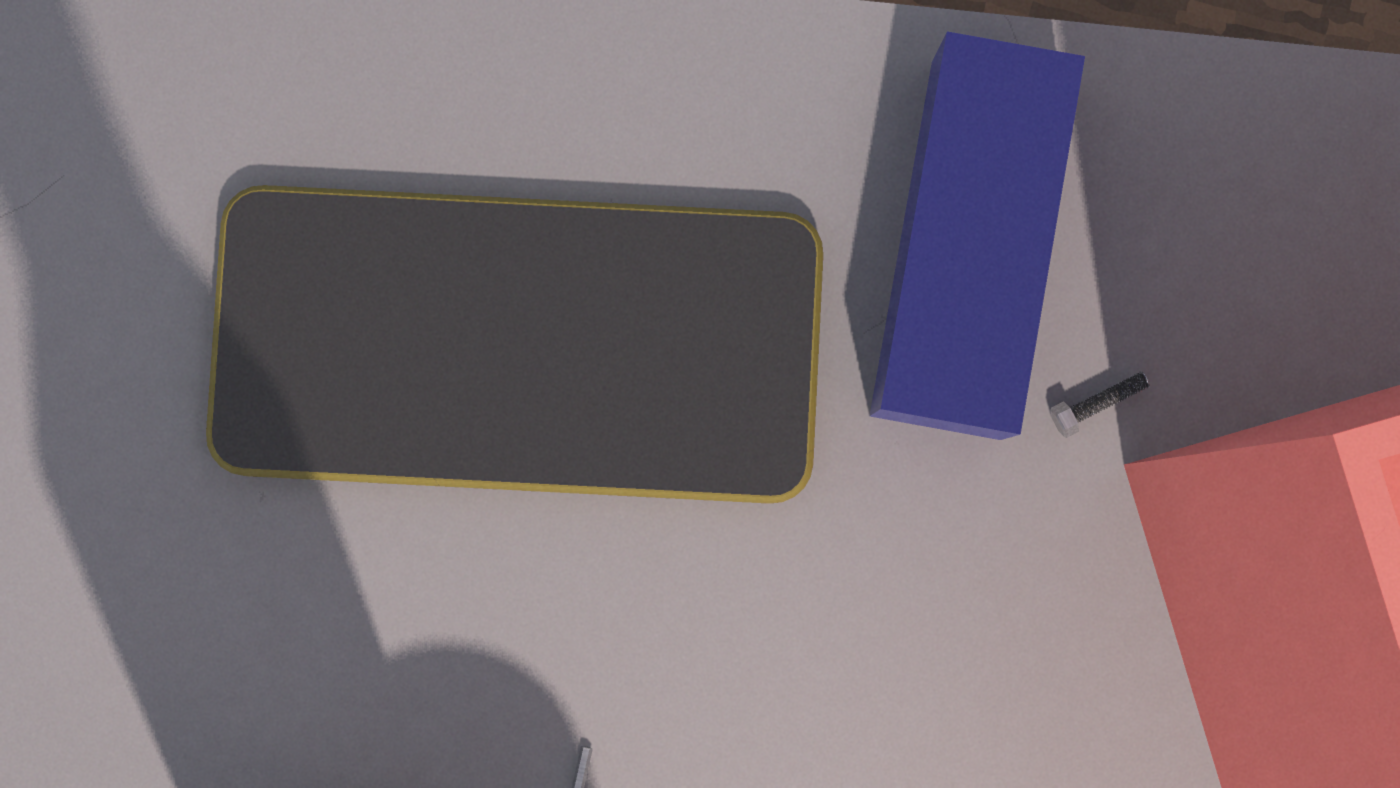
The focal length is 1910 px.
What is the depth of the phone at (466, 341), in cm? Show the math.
Physical size ≈ 16.0 cm
Edge pixels: (213, 328), (817, 359)
Apparent size = √((817 − 213)² + (359 − 328)²) = 605 px
Distance = focal length × physical size / apparent size = 1910 × 16.0 / 605 = 50.5 cm
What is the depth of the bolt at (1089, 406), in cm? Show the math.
Physical size ≈ 2.8 cm
Edge pixels: (1055, 424), (1147, 378)
Apparent size = √((1147 − 1055)² + (424 − 378)²) = 103 px
Distance = focal length × physical size / apparent size = 1910 × 2.8 / 103 = 51.9 cm
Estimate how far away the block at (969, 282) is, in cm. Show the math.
Physical size ≈ 10.0 cm
Edge pixels: (944, 429), (1012, 43)
Apparent size = √((1012 − 944)² + (429 − 43)²) = 392 px
Distance = focal length × physical size / apparent size = 1910 × 10.0 / 392 = 48.7 cm
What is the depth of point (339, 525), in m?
0.510
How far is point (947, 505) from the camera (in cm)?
51.0
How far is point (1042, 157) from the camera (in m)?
0.484
